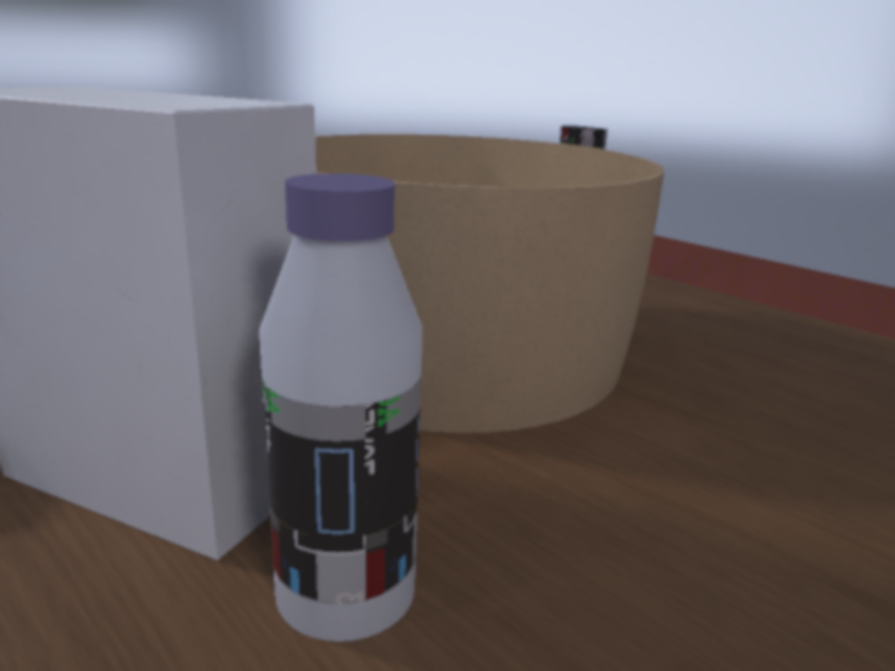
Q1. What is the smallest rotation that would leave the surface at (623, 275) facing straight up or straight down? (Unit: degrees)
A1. 88 degrees

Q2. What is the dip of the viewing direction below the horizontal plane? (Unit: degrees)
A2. 21 degrees

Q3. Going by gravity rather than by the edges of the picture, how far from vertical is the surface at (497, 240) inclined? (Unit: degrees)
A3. 1 degree

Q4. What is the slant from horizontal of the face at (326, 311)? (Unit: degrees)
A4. 69 degrees

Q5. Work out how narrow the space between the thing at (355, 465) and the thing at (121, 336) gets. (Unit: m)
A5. 0.024 meters

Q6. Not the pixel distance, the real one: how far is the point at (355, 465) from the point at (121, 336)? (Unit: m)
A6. 0.099 meters

